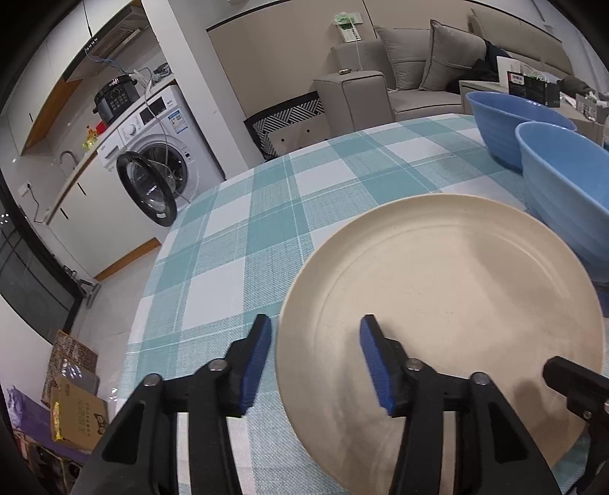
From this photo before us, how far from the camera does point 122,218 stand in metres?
1.208

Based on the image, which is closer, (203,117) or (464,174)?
(464,174)

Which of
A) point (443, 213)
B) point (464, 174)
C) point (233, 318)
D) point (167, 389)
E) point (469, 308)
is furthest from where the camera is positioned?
point (464, 174)

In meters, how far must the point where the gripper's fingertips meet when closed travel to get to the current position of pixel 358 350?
0.030

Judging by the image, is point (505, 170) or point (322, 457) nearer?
point (322, 457)

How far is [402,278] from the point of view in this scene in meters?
0.153

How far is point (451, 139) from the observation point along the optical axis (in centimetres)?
29.4

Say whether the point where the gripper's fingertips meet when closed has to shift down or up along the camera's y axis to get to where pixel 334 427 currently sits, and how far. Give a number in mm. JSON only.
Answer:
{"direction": "down", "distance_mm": 47}

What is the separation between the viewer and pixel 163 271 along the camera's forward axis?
289mm

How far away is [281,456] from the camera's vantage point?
0.106 metres

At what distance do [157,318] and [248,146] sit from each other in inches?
50.43

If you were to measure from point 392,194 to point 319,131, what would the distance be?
154.0 centimetres

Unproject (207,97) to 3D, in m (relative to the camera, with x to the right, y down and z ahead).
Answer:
(-0.503, -0.782, 0.805)

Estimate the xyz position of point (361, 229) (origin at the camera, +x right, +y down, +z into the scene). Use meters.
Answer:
(0.035, -0.026, 0.172)

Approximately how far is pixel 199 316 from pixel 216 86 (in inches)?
49.48

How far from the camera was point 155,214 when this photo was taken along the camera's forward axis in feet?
3.413

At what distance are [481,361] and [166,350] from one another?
26.3 cm

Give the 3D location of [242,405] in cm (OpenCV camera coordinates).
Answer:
(-2.3, 4.5, 6.2)

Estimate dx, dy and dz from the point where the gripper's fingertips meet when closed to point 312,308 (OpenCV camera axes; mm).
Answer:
(-1, -7, 12)

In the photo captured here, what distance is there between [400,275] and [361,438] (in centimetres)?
10.8

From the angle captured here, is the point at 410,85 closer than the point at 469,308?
No

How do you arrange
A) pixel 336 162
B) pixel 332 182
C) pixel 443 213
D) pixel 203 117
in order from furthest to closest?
pixel 203 117
pixel 336 162
pixel 332 182
pixel 443 213

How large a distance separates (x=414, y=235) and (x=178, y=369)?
233mm

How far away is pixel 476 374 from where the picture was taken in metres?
0.063

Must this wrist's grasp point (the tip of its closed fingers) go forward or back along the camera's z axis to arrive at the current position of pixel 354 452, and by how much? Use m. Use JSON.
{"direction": "back", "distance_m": 0.045}

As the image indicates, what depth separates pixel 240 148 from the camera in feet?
3.541

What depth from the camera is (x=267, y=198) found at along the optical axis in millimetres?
320
